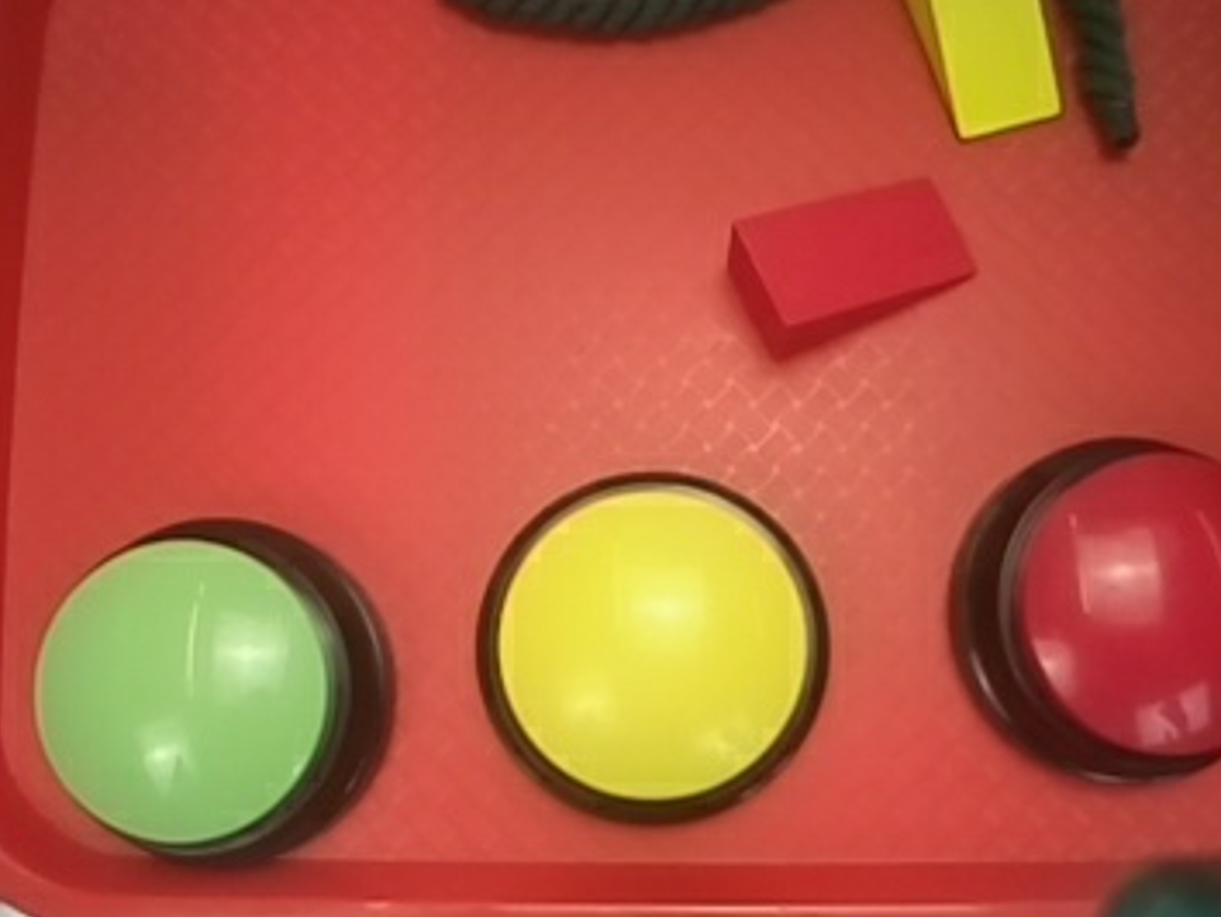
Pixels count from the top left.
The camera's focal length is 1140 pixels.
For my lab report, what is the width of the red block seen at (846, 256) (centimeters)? Roughly 3.3 centimeters.
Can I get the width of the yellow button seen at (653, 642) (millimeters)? Around 79 millimeters, I'd say.
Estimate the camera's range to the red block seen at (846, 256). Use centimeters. 28.2 centimeters or so.
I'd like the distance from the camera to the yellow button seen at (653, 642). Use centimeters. 25.6 centimeters.
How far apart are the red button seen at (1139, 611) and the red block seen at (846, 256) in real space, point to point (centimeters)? I get 11.2 centimeters.
